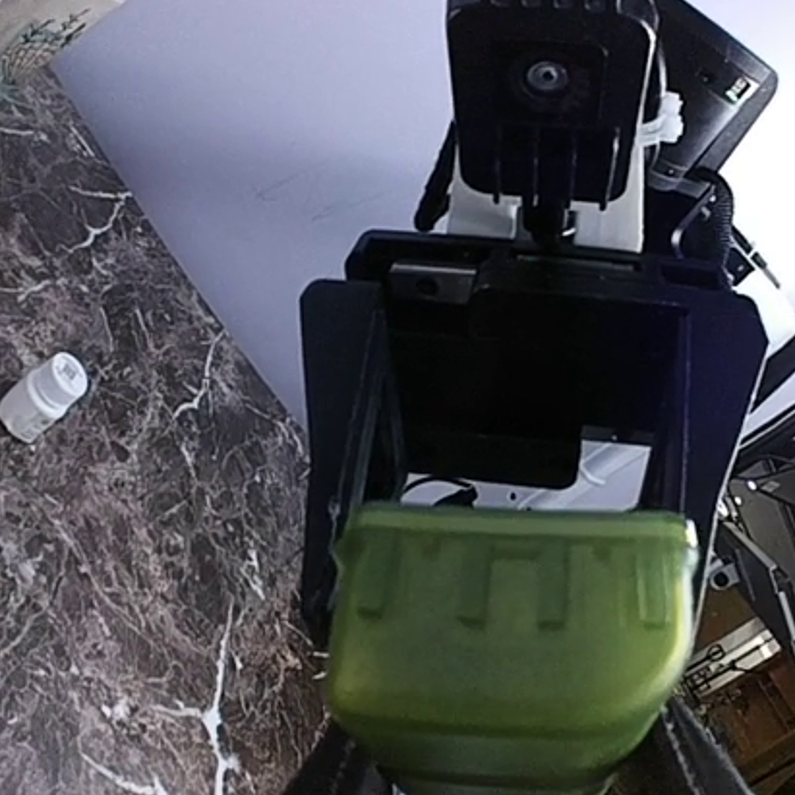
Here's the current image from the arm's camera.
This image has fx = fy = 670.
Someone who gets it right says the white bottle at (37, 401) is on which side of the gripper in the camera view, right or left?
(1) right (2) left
2
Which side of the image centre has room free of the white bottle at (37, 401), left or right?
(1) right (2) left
1
